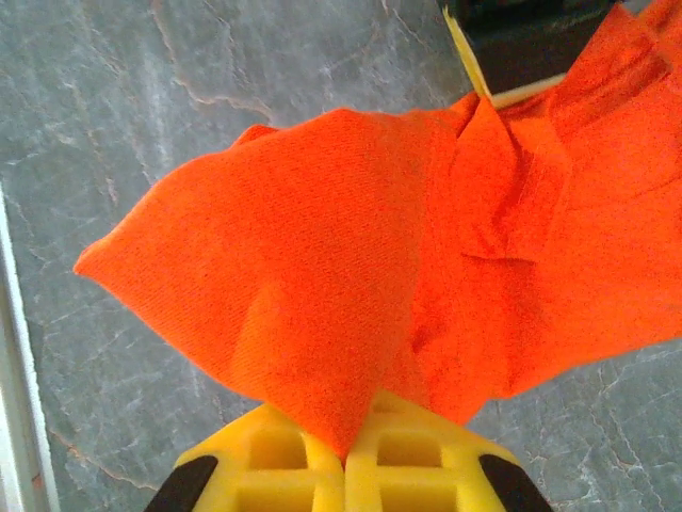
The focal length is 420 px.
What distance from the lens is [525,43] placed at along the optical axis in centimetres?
17.4

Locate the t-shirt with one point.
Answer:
(352, 256)

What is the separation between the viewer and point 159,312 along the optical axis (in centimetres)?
7.0

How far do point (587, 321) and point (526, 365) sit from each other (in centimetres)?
4.1

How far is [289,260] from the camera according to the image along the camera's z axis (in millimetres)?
75

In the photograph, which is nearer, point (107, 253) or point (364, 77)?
point (107, 253)

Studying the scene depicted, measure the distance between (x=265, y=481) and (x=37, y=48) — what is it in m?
0.294

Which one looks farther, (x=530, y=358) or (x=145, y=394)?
(x=145, y=394)

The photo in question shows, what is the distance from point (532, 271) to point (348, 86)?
0.478 feet

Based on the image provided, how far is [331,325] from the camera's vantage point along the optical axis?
0.246ft

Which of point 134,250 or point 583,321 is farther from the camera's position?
point 583,321

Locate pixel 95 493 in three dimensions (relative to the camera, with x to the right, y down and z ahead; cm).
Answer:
(-15.9, 15.3, 26.2)

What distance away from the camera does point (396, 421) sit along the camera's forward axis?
2.92 inches

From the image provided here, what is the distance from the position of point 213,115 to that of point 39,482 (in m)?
0.253

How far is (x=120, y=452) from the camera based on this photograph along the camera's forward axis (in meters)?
0.259

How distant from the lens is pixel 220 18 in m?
0.238

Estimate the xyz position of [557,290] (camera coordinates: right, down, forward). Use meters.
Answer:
(0.116, 0.021, 0.226)

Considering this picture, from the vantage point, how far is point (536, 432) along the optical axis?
250mm
